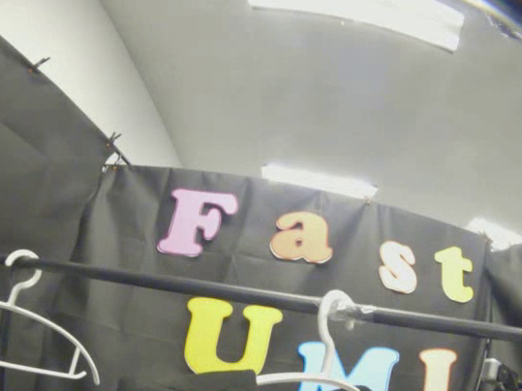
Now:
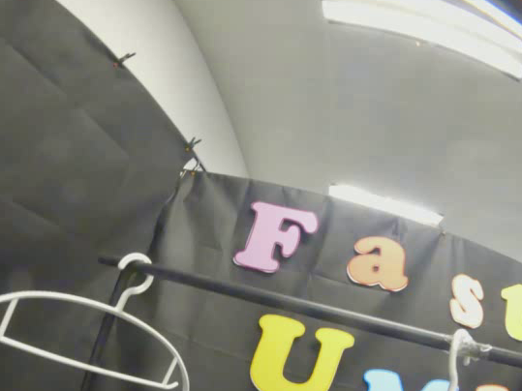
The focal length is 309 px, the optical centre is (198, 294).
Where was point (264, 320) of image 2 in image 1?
[192, 303]
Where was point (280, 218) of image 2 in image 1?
[200, 202]
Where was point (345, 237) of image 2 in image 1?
[266, 215]
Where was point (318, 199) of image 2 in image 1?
[237, 181]
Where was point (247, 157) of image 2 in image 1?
[179, 148]
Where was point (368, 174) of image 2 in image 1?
[301, 153]
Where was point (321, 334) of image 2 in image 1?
[248, 312]
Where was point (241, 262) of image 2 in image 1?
[165, 249]
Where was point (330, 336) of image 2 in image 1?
[258, 313]
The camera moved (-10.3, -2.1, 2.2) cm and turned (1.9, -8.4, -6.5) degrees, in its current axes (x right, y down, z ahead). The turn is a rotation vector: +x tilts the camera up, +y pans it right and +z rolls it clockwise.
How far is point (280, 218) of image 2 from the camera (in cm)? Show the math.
Match in image 1: (200, 202)
Lens distortion: too large to triangulate
Estimated depth: about 124.5 cm
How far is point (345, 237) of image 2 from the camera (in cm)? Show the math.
Match in image 1: (266, 215)
Lens distortion: too large to triangulate
Estimated depth: about 111.1 cm
